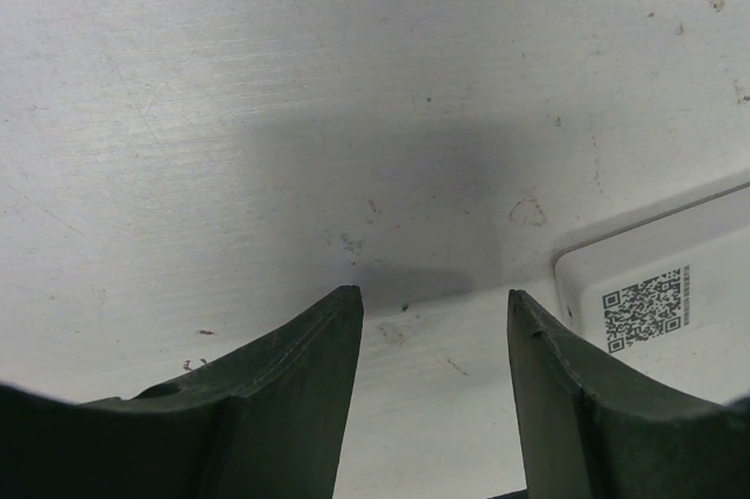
The camera sees the QR code label at a depth of 0.155 meters.
The estimated width of the QR code label is 0.028 meters.
